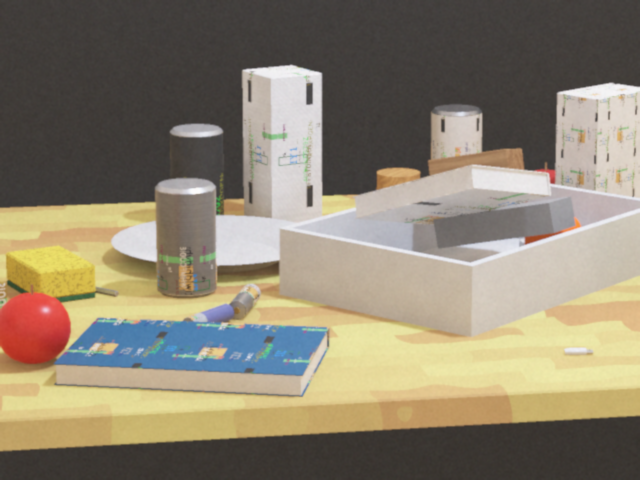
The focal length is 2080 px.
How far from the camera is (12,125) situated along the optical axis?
279.9 centimetres

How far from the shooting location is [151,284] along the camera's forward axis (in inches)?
91.89

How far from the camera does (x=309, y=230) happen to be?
2300 mm

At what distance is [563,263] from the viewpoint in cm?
224.2

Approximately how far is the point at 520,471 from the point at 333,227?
2.743 ft

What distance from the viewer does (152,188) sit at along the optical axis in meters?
2.850

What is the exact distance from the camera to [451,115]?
2.700m

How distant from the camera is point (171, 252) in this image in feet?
7.421

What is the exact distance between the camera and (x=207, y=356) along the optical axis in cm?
199.0

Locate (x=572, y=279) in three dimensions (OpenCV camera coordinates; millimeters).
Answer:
(274, 43, 2261)

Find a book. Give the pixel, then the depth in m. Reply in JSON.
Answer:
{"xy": [194, 357], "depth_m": 1.987}

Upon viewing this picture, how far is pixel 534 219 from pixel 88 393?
0.593m

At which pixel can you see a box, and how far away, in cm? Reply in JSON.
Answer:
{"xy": [599, 139], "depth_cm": 247.4}

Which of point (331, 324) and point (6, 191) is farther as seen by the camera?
point (6, 191)

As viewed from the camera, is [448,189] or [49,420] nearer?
[49,420]

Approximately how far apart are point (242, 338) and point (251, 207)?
576mm

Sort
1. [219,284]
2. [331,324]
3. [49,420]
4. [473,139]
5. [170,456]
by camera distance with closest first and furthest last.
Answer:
1. [49,420]
2. [331,324]
3. [219,284]
4. [473,139]
5. [170,456]

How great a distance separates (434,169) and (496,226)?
0.133 metres

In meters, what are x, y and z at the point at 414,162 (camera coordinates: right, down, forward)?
(0.132, -0.108, 2.903)
